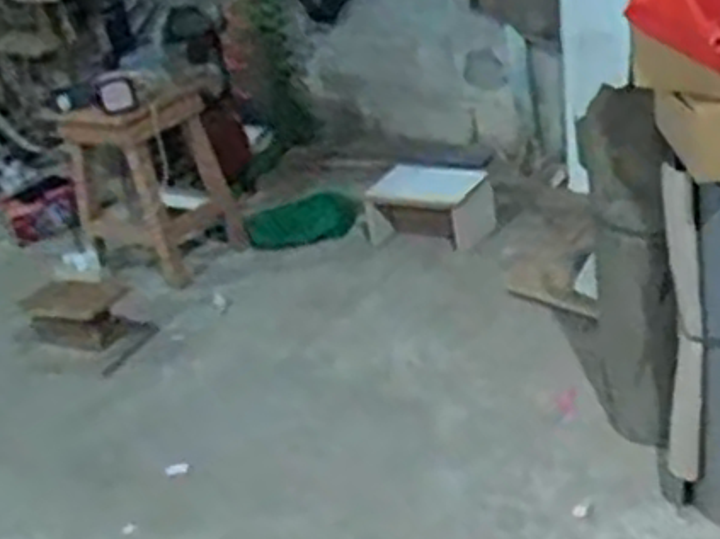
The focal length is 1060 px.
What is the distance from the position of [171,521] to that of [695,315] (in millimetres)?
986

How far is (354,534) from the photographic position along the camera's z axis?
1.796 meters

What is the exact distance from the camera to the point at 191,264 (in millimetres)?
2782

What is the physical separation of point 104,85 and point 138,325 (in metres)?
0.553

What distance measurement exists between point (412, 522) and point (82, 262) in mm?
1206

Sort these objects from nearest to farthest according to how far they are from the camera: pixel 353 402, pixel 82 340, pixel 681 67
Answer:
pixel 681 67
pixel 353 402
pixel 82 340

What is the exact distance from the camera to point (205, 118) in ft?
9.568

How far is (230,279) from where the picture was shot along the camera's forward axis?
2.746m

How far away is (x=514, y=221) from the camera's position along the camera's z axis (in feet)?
8.753

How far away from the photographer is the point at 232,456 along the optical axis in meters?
2.050

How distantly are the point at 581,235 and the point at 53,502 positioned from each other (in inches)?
54.91

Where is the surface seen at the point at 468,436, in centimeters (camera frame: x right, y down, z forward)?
(20.8, 31.6, 200.2)

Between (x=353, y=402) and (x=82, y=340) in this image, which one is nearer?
(x=353, y=402)

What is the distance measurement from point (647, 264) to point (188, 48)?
1586 mm

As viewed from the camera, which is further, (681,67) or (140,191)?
(140,191)

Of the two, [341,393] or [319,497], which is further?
[341,393]

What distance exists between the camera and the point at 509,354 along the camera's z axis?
7.256ft

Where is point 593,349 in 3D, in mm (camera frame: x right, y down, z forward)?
(405, 139, 1814)

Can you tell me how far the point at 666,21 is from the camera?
4.619 feet

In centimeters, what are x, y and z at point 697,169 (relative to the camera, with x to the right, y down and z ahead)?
(44.2, -13.1, 135.7)

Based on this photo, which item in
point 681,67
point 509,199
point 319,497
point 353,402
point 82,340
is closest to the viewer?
point 681,67

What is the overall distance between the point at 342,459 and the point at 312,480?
74 millimetres

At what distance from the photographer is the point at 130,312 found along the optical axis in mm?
2544
